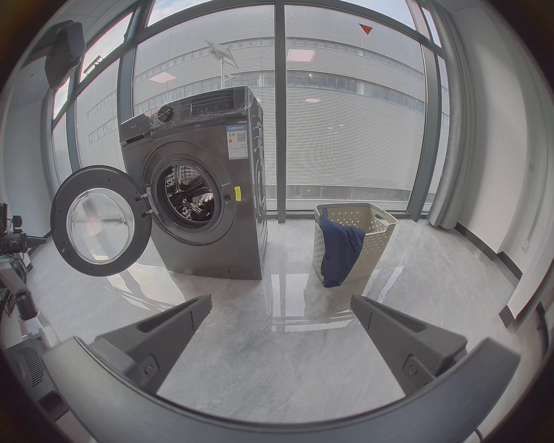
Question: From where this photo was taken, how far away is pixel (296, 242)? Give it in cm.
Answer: 107.4 cm

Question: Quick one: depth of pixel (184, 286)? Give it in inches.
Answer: 27.9 in

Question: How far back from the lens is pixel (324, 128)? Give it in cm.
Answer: 106.6 cm

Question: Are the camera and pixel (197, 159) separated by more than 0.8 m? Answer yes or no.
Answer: No

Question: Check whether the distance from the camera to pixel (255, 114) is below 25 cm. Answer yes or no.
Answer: No

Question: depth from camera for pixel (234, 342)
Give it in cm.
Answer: 47.8 cm

